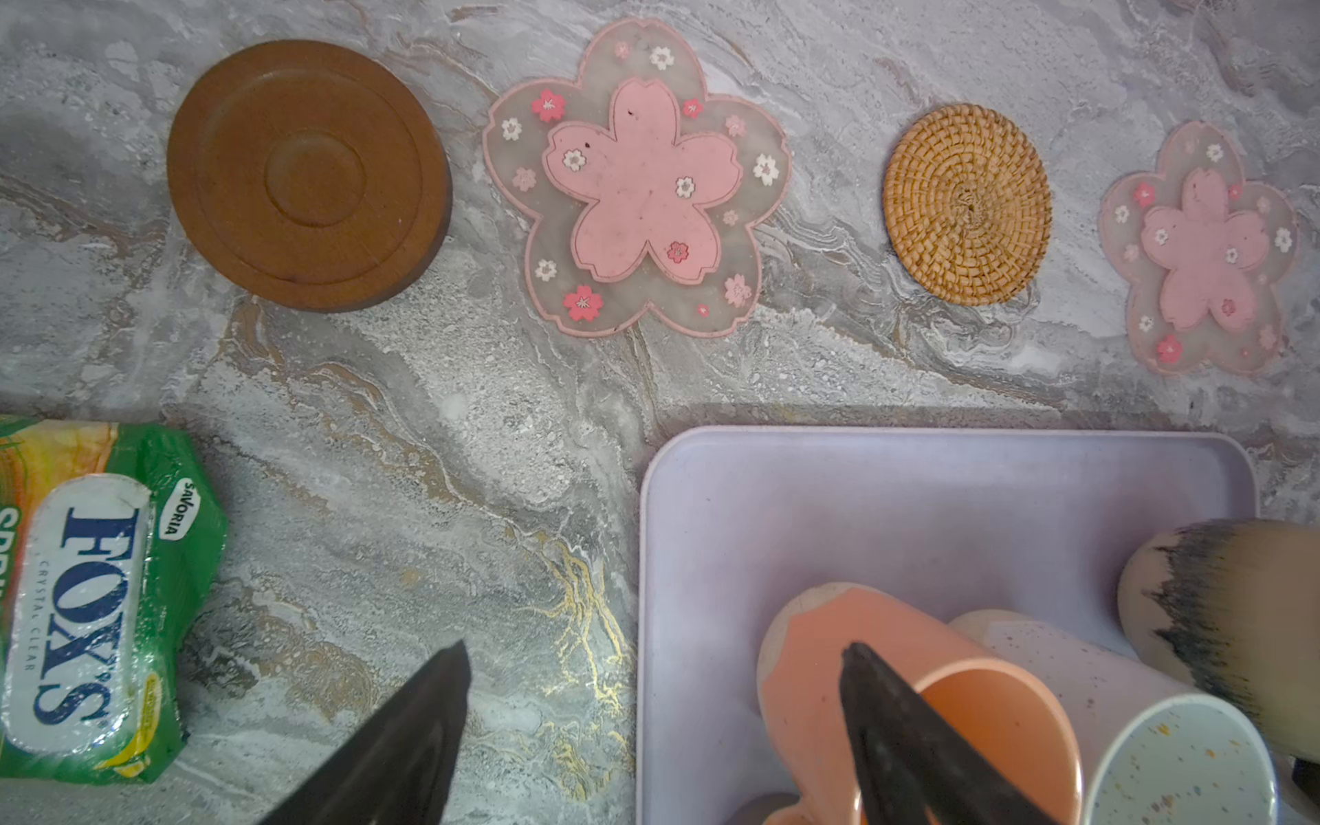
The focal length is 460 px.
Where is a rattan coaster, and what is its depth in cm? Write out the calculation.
Pixel: (964, 179)
Opposite edges: (953, 106), (981, 303)
Size in pixels = sqrt((981 - 953)**2 + (303 - 106)**2) = 199 px
Physical size ~ 10.6 cm
Distance = focal length * physical size / size in pixels = 460 * 10.6 / 199 = 24.5 cm
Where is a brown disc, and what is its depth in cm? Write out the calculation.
Pixel: (309, 170)
Opposite edges: (247, 289), (373, 62)
Size in pixels = sqrt((373 - 247)**2 + (289 - 62)**2) = 260 px
Physical size ~ 10.8 cm
Distance = focal length * physical size / size in pixels = 460 * 10.8 / 260 = 19.1 cm
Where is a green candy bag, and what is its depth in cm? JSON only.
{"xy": [112, 520], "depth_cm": 17.7}
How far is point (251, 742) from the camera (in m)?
0.202
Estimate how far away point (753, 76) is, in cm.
24.7
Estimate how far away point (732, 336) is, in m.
0.243
